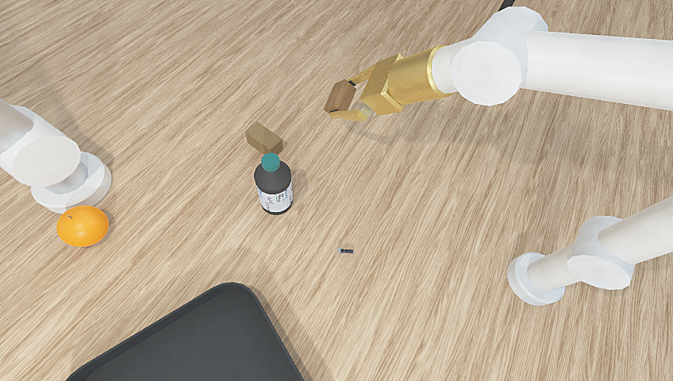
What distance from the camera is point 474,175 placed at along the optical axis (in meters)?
0.750

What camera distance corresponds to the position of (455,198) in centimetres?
71.5

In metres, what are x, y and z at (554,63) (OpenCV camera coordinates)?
(0.208, -0.121, 0.310)

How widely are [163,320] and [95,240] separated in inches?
7.88

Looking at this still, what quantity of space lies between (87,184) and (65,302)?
21.1cm

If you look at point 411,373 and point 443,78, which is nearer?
point 443,78

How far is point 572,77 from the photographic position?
307 millimetres

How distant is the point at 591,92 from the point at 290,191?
45.9cm

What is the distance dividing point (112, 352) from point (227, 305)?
0.172 metres

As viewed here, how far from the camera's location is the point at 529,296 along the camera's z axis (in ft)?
1.945

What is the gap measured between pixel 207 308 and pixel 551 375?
605 millimetres

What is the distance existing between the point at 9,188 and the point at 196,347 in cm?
49.6

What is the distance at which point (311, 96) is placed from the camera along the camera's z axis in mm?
822

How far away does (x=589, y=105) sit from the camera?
896mm

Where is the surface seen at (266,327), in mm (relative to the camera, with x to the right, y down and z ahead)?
(-120, 233, 555)

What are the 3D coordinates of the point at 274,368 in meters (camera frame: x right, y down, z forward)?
(-0.100, 0.288, 0.526)

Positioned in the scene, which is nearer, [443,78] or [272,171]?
[443,78]

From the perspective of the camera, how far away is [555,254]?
0.548 metres

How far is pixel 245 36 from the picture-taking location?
0.907 meters

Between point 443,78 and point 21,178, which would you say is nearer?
point 443,78

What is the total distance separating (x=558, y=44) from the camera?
0.308 m
